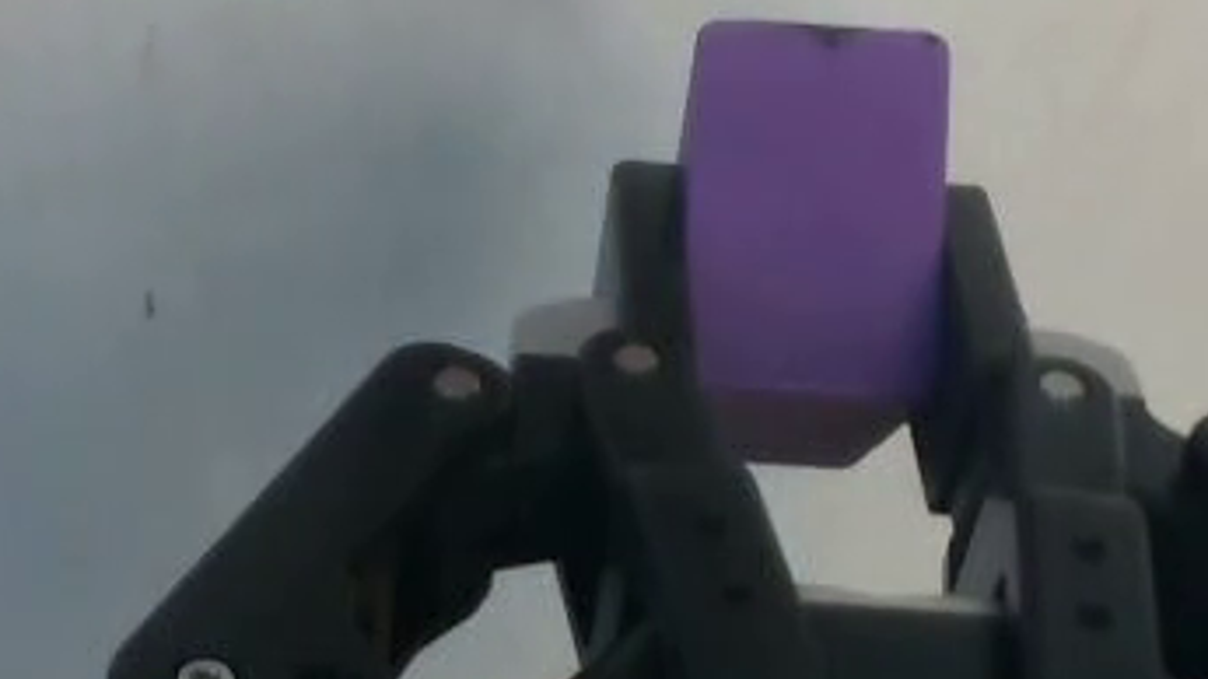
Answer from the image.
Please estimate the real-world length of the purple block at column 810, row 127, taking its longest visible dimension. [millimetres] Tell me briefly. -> About 42mm, I think.
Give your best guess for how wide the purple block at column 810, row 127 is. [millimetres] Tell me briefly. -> Close to 25mm.
